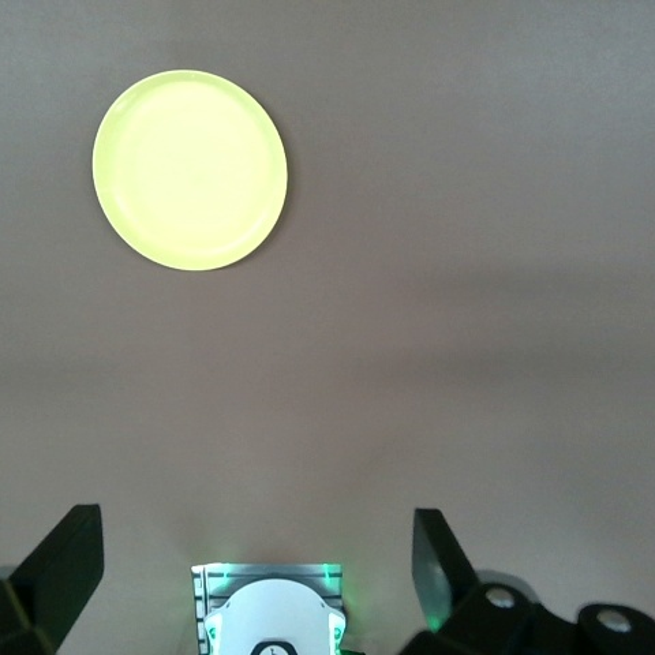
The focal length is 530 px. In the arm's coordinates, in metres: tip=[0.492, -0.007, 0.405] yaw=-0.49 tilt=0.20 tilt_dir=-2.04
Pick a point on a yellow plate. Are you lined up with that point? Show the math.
Yellow plate: at (190, 171)
Going straight down, the gripper lands at: (281, 267)
Gap right in the picture ≈ -0.087 m
Gap up in the picture ≈ 0.097 m
Picture right, in the arm's axes = (cos(yaw), sin(yaw)) = (cos(-0.49), sin(-0.49)) = (0.882, -0.471)
Picture up, in the arm's axes = (-sin(yaw), cos(yaw)) = (0.471, 0.882)
Move = gap right × picture right + gap up × picture up = -0.087 × (0.882, -0.471) + 0.097 × (0.471, 0.882) = (-0.031, 0.127) m
New position = tip + move = (0.492, -0.007) + (-0.031, 0.127) = (0.461, 0.120) m
Distance to move = √((-0.031)² + 0.127²) = 0.131 m
Lined up (within 0.02 m)? 0.131 ≥ 0.02, so no
